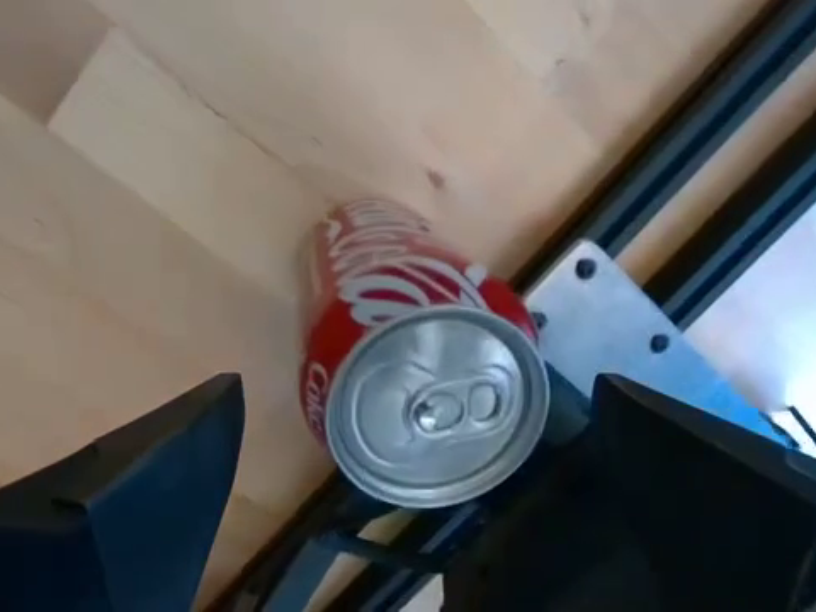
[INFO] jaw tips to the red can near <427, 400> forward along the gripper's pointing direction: 0.018 meters.
